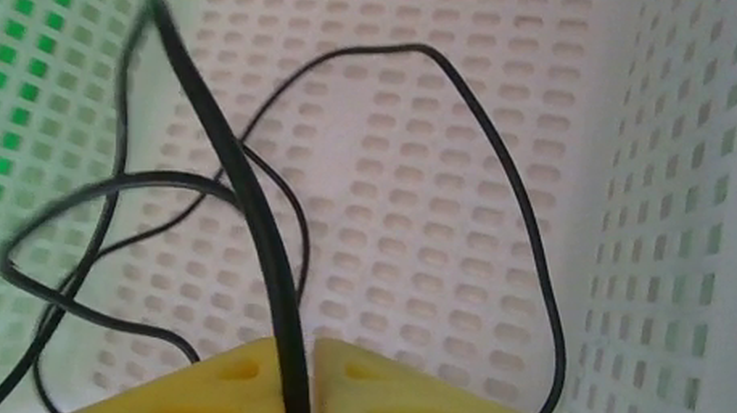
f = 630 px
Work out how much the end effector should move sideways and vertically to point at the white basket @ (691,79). Right by 0.097 metres, up by 0.016 metres.
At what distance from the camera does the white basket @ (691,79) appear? 0.155 metres.
